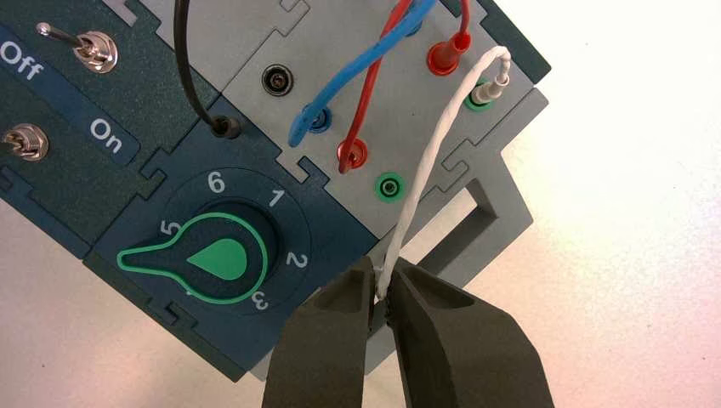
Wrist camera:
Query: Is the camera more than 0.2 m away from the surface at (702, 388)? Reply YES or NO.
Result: YES
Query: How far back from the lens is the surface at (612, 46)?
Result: About 0.240 m
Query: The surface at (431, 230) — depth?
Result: About 0.265 m
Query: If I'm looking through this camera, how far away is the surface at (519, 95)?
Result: About 0.161 m
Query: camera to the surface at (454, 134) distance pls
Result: About 0.164 m
